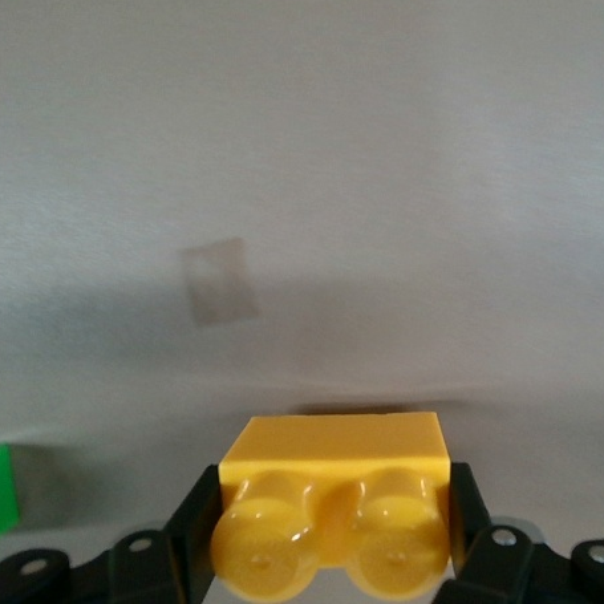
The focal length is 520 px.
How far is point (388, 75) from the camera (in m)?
0.182
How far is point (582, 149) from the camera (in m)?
0.184
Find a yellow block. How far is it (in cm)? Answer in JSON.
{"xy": [324, 491], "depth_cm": 13.5}
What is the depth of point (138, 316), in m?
0.187
